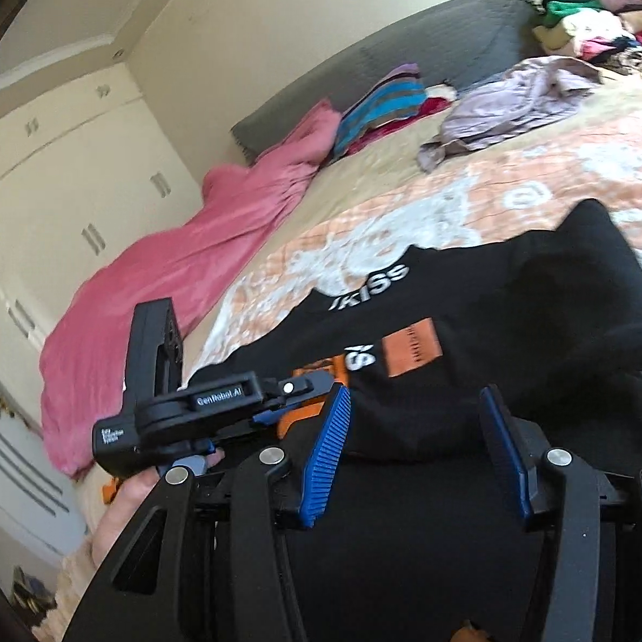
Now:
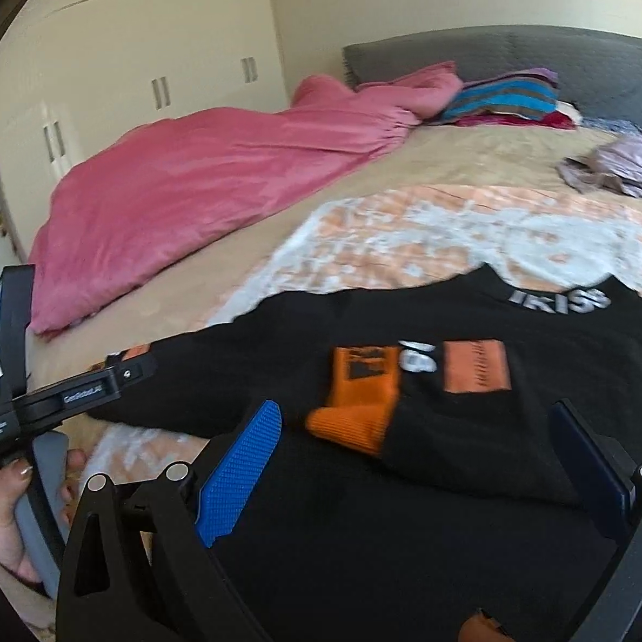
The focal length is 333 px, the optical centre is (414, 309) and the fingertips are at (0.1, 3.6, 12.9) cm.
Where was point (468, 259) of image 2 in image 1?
[316, 287]
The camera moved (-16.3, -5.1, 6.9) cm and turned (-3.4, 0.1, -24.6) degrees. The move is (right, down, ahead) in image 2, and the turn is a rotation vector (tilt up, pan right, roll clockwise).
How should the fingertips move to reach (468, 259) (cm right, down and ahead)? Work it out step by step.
In image 1: (316, 287)
Lens distortion: small
With the camera's turn undone = (316, 287) rotated by (3.4, -0.1, 24.6) degrees = (337, 228)
Disparity in x = 337 - 468 = -131 px
Pixels from centre = 337 - 414 = -77 px
Depth = (focal length * move right - pixels from centre * move ahead) / disparity = (333 * (-16.3) - (-77) * 6.9) / (-131) = (-5427.9 - (-531.3)) / (-131) = -4896.6 / (-131) = 37.4 cm
Right of the camera = (x - centre x) * depth / focal length = (468 - 414) * 37.4 / 333 = 6.1 cm
Down from the camera = (y - centre y) * depth / focal length = (259 - 309) * 37.4 / 333 = -5.6 cm
Offset = (right, down, depth) - fingertips = (6.1, -5.6, 37.4) - (0.1, 3.6, 12.9) = (6.0, -9.2, 24.5) cm
Would the fingertips close on that exact spot? no
